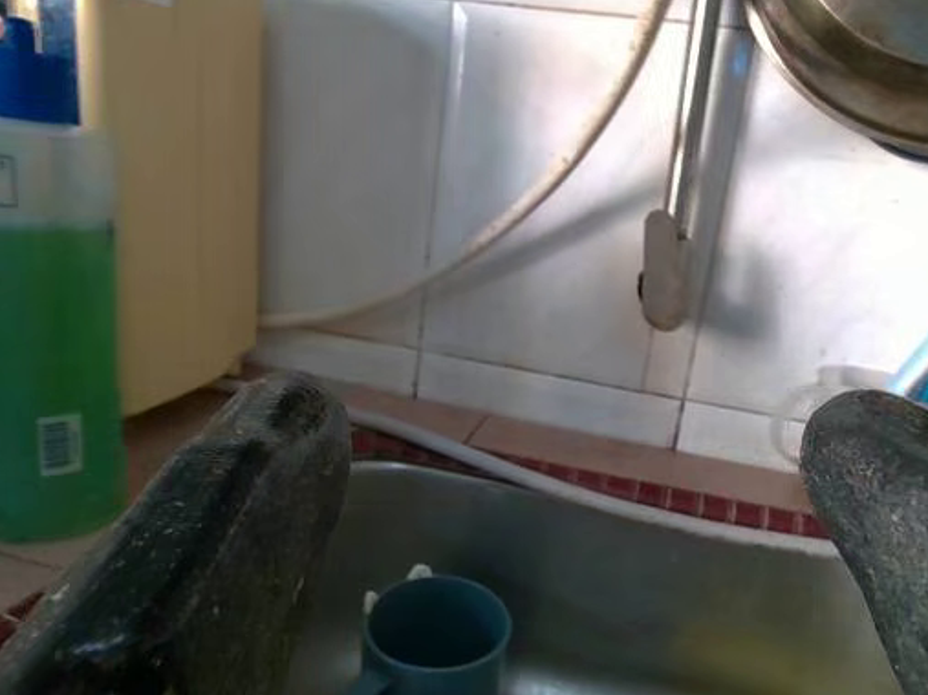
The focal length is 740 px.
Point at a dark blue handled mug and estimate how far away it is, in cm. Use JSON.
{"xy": [423, 677], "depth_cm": 36.7}
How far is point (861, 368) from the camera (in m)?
0.477
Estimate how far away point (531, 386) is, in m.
0.529
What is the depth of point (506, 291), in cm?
51.7
